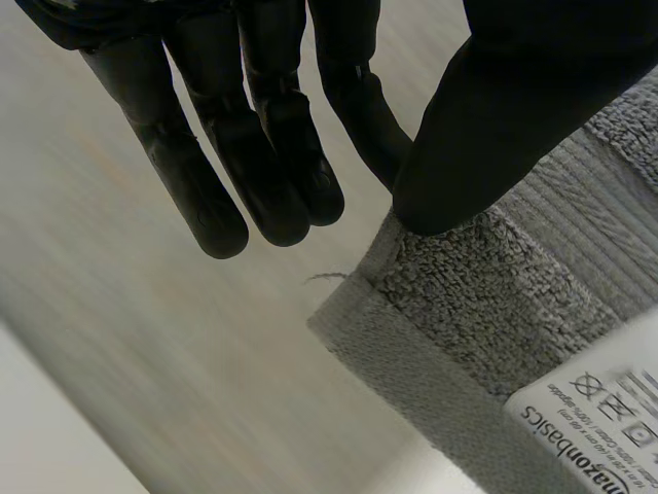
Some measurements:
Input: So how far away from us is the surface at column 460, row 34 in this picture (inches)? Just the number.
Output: 25.0
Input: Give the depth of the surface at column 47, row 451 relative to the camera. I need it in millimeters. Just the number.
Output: 436
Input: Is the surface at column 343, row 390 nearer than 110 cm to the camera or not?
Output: yes
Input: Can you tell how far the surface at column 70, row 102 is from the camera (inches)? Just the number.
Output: 20.7
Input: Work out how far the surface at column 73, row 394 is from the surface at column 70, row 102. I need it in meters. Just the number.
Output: 0.379
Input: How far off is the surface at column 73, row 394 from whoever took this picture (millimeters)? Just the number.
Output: 508
